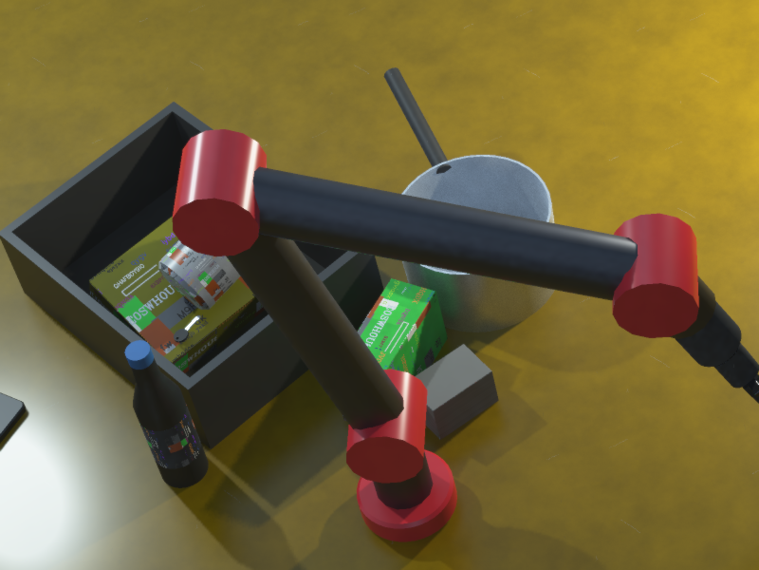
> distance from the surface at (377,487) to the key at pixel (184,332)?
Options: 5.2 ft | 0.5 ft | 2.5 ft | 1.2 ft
1.2 ft
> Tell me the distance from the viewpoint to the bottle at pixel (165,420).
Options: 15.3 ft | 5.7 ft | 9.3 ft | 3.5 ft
9.3 ft
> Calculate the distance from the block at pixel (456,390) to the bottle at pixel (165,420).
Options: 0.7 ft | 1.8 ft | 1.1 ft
1.1 ft
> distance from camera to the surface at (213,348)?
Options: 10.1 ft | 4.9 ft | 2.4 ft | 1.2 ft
10.1 ft
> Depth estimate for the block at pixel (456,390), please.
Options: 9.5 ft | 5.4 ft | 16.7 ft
9.5 ft
